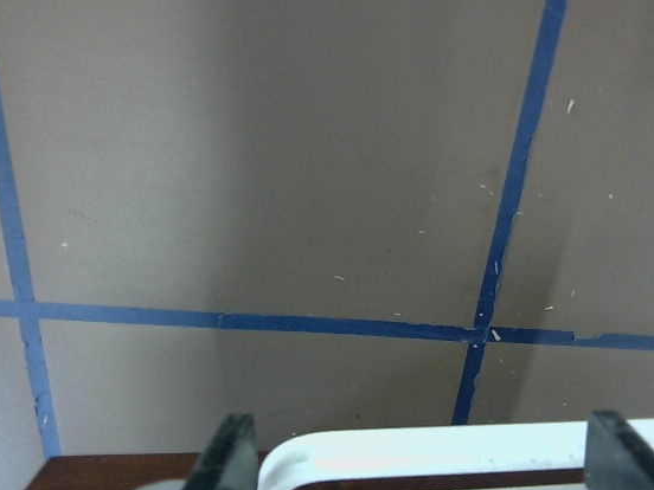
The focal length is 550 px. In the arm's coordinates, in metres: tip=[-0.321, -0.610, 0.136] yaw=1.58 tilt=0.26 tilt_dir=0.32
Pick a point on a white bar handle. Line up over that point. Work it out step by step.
White bar handle: pixel (467, 443)
Going straight down, the gripper lands at: (387, 245)
Offset right in the image: about 0.015 m
Offset up in the image: about -0.013 m
Image right, in the arm's axes = (cos(yaw), sin(yaw)) = (cos(1.58), sin(1.58)) = (-0.009, 1.000)
Image up, in the arm's axes = (-sin(yaw), cos(yaw)) = (-1.000, -0.009)
Move = offset right * image right + offset up * image up = 0.015 * (-0.009, 1.000) + (-0.013) * (-1.000, -0.009) = (0.013, 0.015) m
Target = tip + move = (-0.321, -0.610) + (0.013, 0.015) = (-0.308, -0.595) m
Length of the move = sqrt(0.013^2 + 0.015^2) = 0.01985 m
Lined up to begin with (within 0.02 m)? 0.01985 < 0.02, so yes
